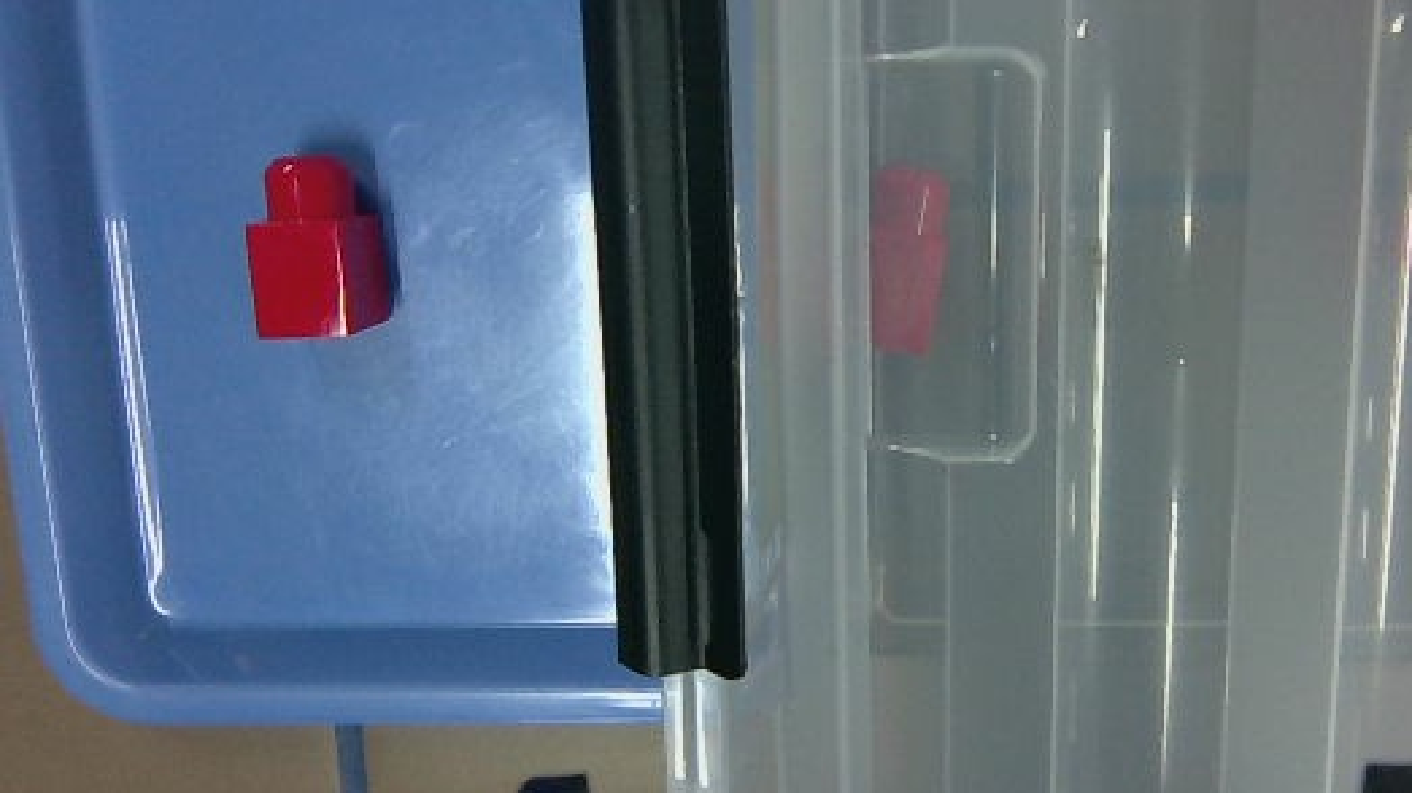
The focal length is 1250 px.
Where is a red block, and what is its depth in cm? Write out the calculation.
Pixel: (319, 273)
Edges: (306, 158), (326, 335)
Size in pixels = √((326 − 306)² + (335 − 158)²) = 178 px
Actual size ≈ 5.7 cm
Depth = focal length × actual size / size in pixels = 1250 × 5.7 / 178 = 40.0 cm
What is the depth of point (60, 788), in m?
0.464
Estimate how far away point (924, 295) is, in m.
0.388
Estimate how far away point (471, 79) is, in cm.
41.3
